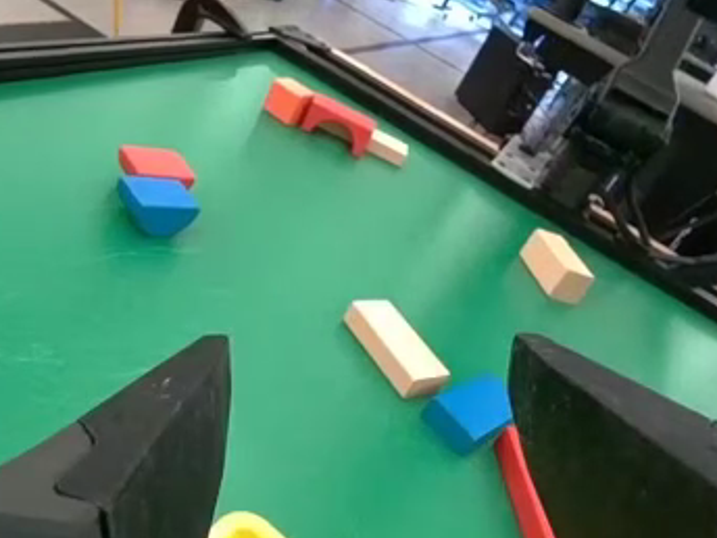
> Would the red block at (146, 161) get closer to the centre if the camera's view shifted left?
Yes.
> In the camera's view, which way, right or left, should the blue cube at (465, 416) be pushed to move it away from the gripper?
Right.
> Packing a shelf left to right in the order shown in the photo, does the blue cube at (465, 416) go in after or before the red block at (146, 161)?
After.
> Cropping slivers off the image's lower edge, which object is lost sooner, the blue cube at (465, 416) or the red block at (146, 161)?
The blue cube.
